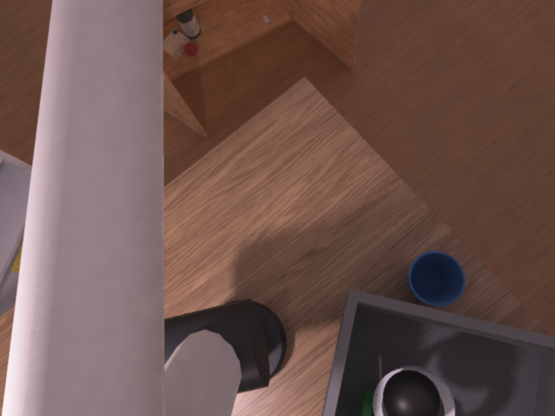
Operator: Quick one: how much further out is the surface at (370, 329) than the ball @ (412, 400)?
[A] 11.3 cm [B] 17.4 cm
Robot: B
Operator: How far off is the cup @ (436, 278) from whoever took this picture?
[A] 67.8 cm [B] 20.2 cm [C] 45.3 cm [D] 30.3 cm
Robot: A
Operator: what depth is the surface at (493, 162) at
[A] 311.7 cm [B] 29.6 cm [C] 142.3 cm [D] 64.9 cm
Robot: C
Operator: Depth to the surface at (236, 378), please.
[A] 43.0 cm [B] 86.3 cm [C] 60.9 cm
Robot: A
